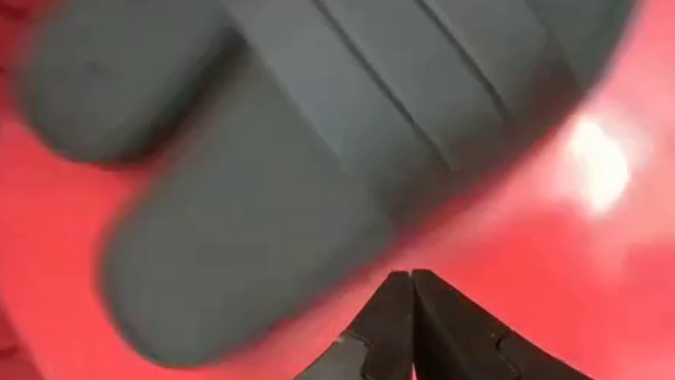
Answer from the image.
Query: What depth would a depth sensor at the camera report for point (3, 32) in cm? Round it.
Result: 24 centimeters
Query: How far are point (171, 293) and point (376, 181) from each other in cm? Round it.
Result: 10 centimeters
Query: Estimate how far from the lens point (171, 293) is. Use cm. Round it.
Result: 19 centimeters
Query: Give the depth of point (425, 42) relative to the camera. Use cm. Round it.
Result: 12 centimeters
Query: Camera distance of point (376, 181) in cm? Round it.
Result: 13 centimeters
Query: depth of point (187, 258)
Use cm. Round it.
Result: 19 centimeters
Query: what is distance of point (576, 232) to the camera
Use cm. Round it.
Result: 16 centimeters
